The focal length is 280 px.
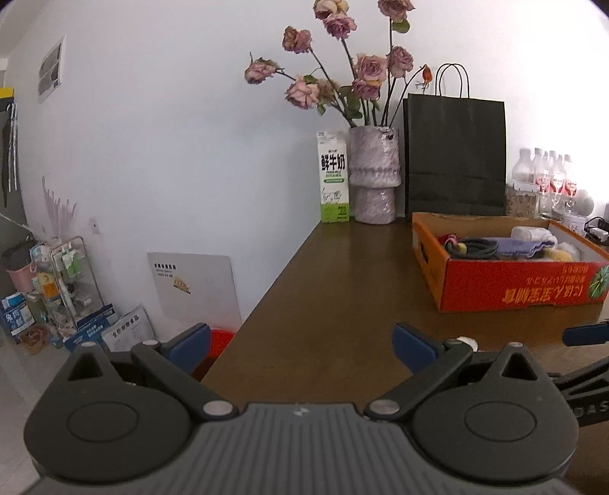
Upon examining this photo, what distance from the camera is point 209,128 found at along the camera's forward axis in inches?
32.47

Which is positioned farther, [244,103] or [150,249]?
[150,249]

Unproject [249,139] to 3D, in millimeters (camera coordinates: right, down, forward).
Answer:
(-159, -351, 804)

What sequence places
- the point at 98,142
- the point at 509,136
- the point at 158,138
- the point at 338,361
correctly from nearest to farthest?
the point at 338,361, the point at 509,136, the point at 158,138, the point at 98,142

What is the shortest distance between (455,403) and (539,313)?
1.153 feet

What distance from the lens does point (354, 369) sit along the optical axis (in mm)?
248

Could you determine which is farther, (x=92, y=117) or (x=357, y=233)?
(x=92, y=117)

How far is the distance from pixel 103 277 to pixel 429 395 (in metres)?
1.629

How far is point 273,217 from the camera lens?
875 mm

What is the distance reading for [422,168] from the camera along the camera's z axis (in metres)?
0.604

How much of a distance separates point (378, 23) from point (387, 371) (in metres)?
0.826

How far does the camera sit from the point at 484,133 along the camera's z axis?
52.5 centimetres

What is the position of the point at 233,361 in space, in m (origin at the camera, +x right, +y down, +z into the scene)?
(-0.070, 0.107, 0.269)

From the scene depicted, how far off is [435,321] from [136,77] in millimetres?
1229

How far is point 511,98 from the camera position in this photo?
1.773ft

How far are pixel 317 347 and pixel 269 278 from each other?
691 millimetres

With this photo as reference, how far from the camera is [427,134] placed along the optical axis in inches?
22.67

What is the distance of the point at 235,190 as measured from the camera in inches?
34.55

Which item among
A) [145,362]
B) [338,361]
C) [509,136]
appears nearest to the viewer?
[145,362]

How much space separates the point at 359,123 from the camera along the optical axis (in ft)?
2.071

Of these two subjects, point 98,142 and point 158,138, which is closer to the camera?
point 158,138

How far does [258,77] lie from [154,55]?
62.4cm

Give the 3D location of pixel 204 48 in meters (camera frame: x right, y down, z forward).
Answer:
(-0.326, -0.686, 0.720)
